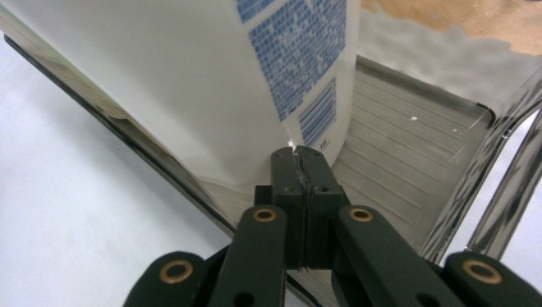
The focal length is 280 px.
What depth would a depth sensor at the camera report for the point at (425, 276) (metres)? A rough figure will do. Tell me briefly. 0.05 meters.
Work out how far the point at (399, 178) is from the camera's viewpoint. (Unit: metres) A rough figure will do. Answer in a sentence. I'd say 0.16 meters.
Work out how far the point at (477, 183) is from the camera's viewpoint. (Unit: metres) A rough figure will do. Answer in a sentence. The depth is 0.13 meters.
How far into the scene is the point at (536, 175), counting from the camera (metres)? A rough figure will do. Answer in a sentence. It's about 0.08 meters away.
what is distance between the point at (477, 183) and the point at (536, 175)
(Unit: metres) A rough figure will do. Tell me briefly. approx 0.06 meters
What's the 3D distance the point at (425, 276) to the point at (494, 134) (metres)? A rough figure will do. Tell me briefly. Roughly 0.14 meters.
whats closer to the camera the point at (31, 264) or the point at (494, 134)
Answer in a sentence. I'd say the point at (494, 134).
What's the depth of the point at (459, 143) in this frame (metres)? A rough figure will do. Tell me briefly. Somewhere near 0.16 meters.
